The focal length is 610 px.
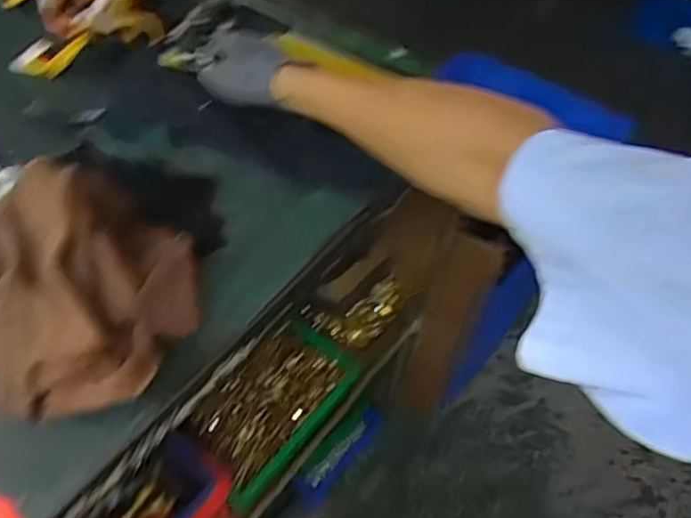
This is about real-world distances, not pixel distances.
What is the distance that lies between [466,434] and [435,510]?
157 mm

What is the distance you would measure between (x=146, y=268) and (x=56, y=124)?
244mm

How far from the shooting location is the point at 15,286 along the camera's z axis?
43.2 cm

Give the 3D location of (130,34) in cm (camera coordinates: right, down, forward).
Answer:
(-25.5, -26.6, 71.3)

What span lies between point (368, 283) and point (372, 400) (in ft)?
1.304

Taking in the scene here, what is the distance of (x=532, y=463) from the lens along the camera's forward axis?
1.220 metres

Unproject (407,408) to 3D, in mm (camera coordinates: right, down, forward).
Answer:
(122, 298, 1222)

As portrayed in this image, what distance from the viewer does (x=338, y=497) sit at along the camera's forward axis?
1112 mm

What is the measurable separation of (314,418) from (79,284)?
19.01 inches

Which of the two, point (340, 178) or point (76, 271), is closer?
point (76, 271)

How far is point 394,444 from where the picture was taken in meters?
1.192

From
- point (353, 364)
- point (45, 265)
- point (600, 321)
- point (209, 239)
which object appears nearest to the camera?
point (600, 321)

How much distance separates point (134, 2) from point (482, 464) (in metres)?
1.005

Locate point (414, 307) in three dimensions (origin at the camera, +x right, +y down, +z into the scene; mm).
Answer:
(106, 75, 952)

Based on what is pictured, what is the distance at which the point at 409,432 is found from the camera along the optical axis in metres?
1.208

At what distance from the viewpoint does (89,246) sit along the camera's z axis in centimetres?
45.1

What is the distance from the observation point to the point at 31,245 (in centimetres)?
44.2

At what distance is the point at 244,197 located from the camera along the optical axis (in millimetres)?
585

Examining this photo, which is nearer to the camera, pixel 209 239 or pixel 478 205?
pixel 478 205

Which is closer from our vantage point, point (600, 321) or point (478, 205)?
point (600, 321)

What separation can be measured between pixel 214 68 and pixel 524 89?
1132 mm

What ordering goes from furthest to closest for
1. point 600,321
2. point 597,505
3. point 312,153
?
1. point 597,505
2. point 312,153
3. point 600,321

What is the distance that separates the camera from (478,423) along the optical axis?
1236mm
